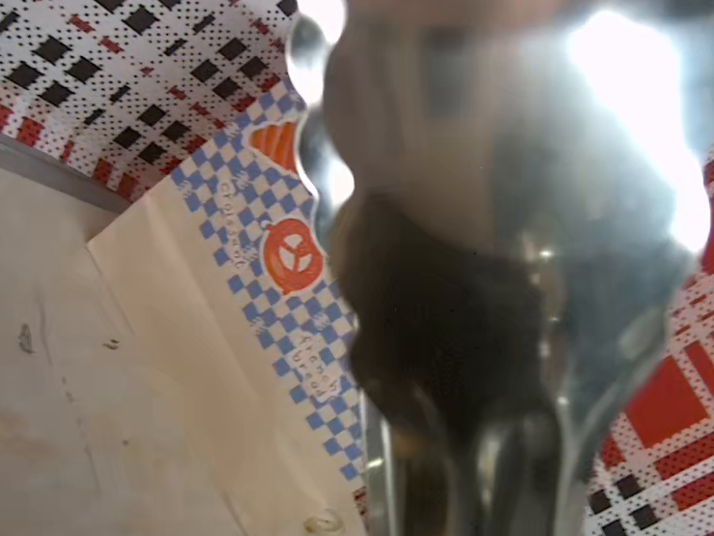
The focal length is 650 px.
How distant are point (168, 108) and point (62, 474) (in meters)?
0.35

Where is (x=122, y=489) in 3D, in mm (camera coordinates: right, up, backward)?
(-161, -143, -452)

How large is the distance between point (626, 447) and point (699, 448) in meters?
0.07

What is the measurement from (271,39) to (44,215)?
0.25 m

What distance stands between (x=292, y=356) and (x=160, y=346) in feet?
0.39

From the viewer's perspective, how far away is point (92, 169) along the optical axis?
0.65m

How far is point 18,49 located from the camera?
535 mm

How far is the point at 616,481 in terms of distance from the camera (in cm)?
65.9

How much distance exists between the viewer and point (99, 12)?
53.2 cm

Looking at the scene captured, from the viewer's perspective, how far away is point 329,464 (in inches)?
20.10

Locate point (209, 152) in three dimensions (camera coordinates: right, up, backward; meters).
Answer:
(-0.113, 0.083, -0.513)

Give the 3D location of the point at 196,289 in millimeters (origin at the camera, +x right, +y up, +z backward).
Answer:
(-126, -17, -526)

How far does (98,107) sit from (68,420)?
0.29m

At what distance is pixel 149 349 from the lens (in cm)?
54.8

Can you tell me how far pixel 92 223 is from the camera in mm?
582

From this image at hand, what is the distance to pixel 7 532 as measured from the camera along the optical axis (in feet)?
1.20

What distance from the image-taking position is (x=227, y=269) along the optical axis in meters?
0.52
